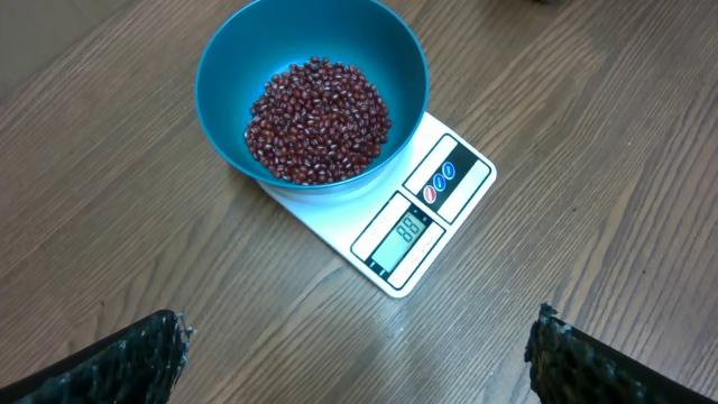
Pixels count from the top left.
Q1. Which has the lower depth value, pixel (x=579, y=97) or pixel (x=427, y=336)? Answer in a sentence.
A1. Of pixel (x=579, y=97) and pixel (x=427, y=336), the lower depth value goes to pixel (x=427, y=336).

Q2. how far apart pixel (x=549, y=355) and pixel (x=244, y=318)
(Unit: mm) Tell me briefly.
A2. Going straight from pixel (x=549, y=355) to pixel (x=244, y=318) covers 271 millimetres.

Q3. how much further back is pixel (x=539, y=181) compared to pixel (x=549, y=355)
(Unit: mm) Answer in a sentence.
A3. Pixel (x=539, y=181) is farther from the camera than pixel (x=549, y=355) by 255 millimetres.

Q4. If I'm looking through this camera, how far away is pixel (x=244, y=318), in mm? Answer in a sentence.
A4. From the look of it, pixel (x=244, y=318) is 309 millimetres from the camera.

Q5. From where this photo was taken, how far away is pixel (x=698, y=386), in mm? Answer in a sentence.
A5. From where the picture was taken, pixel (x=698, y=386) is about 293 millimetres away.

